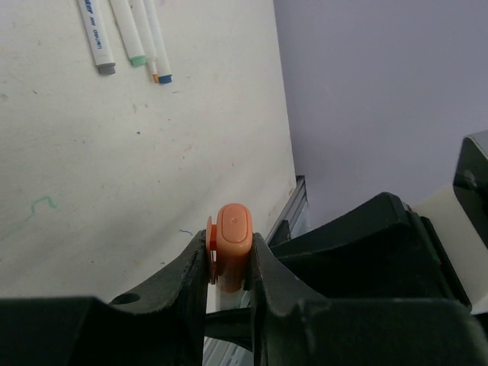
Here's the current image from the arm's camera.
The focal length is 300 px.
Estimate the true distance between the fat orange pen cap seen at (x=229, y=238) and the green scribble seen at (x=16, y=229). [mm] Number only.
133
quick check: the green scribble seen at (x=16, y=229) or the fat orange pen cap seen at (x=229, y=238) closer to cam?
fat orange pen cap
Ignore everything else; how wide is the fat orange pen cap seen at (x=229, y=238) in mm? Number only.
18
